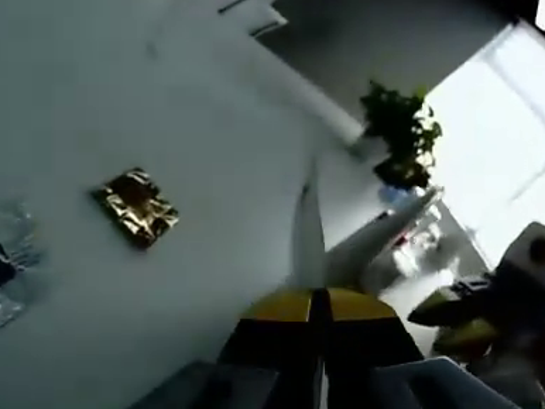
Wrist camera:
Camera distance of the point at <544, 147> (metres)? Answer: Its depth is about 1.64 metres.
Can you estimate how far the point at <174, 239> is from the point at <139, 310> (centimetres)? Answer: My estimate is 8 centimetres.
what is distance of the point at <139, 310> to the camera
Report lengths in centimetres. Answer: Approximately 18 centimetres.
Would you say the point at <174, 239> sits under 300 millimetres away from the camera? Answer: Yes.
